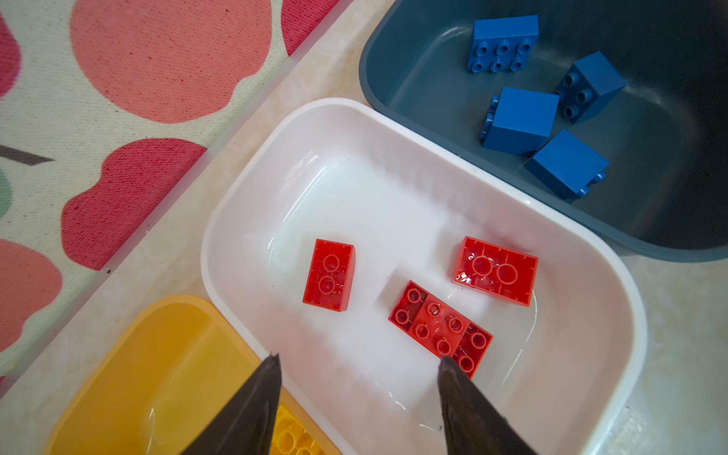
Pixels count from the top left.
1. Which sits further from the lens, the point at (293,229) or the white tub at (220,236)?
the point at (293,229)
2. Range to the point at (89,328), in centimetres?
26.5 cm
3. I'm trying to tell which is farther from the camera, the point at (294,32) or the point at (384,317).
the point at (294,32)
